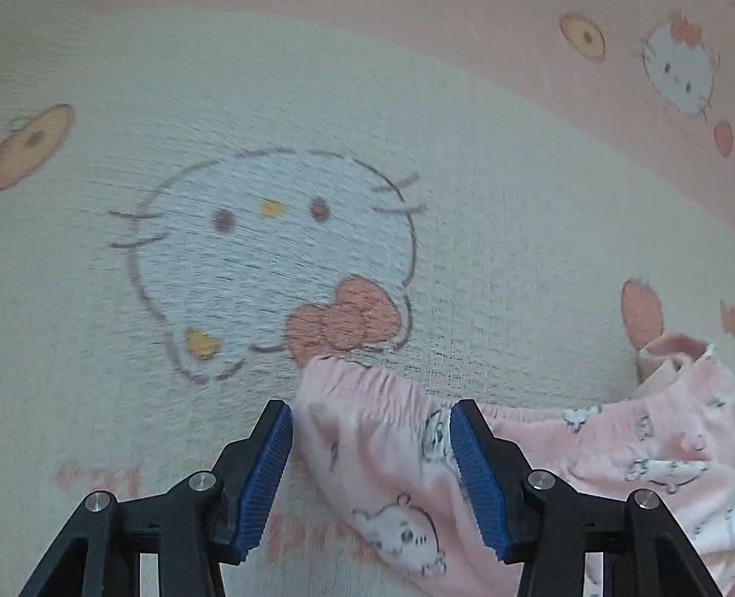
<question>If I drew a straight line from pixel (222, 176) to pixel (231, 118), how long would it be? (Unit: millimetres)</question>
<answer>40 mm</answer>
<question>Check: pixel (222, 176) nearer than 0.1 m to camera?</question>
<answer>No</answer>
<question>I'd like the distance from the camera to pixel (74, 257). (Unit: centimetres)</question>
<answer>13.9 cm</answer>
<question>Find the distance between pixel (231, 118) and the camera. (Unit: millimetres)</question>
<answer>180 mm</answer>
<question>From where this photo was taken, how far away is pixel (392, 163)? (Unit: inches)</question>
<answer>7.7 in</answer>
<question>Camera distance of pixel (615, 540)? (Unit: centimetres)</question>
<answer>5.7 cm</answer>
